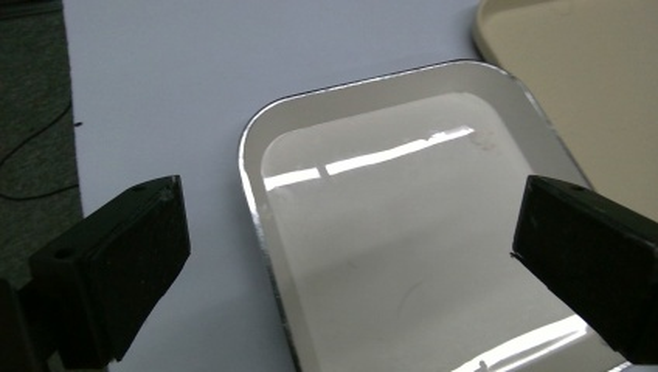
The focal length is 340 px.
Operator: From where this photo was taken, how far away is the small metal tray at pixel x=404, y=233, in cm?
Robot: Close to 15.8 cm.
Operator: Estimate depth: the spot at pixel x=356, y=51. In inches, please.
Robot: Depth: 7.8 in.
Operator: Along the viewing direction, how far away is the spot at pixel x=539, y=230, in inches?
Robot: 3.3 in.
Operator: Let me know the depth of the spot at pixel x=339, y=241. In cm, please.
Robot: Around 15.4 cm.
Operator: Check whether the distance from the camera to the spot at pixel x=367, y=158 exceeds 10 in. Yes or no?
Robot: no
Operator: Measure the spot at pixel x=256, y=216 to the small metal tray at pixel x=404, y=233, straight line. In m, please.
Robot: approx 0.068 m
